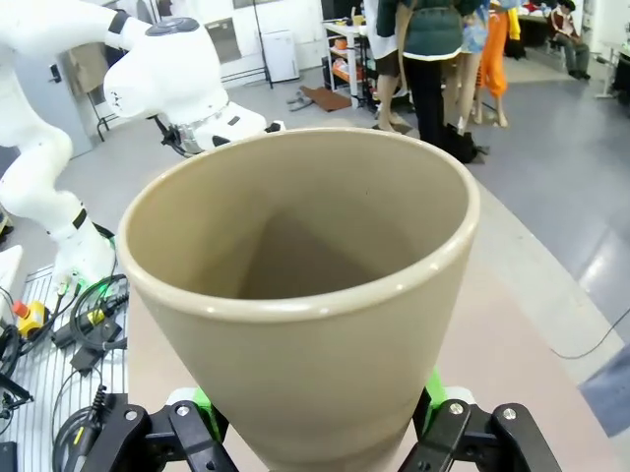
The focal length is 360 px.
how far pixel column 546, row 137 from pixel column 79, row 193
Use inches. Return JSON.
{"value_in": 153.0}
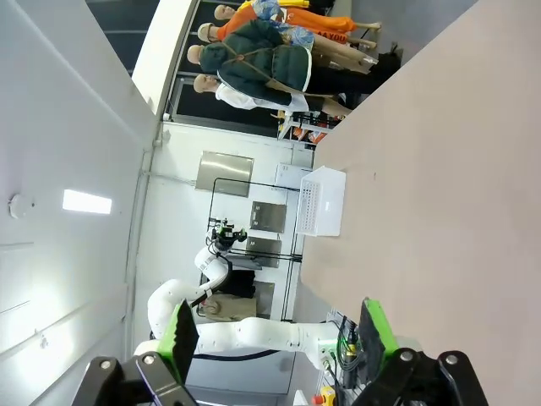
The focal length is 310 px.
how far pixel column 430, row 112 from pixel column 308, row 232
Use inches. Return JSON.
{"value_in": 26.7}
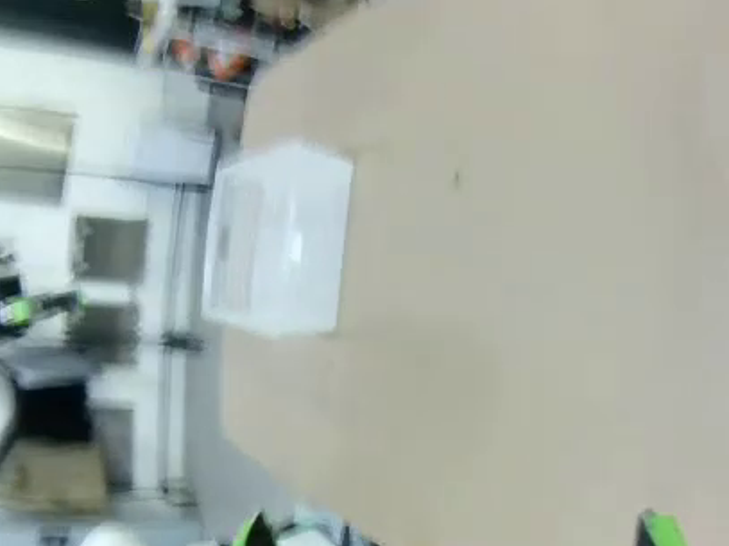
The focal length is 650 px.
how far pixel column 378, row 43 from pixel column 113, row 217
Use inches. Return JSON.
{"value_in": 137.7}
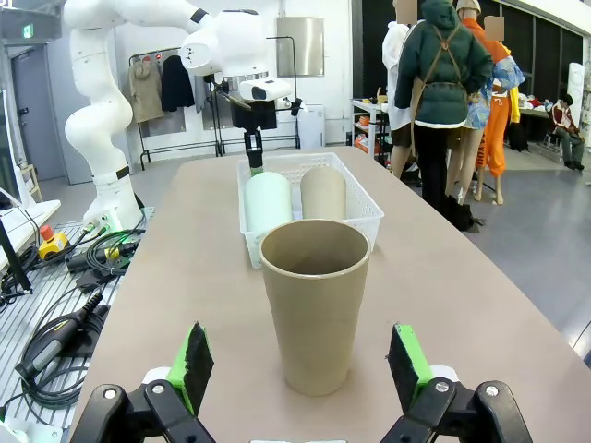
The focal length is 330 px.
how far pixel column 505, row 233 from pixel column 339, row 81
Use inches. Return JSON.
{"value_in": 107.3}
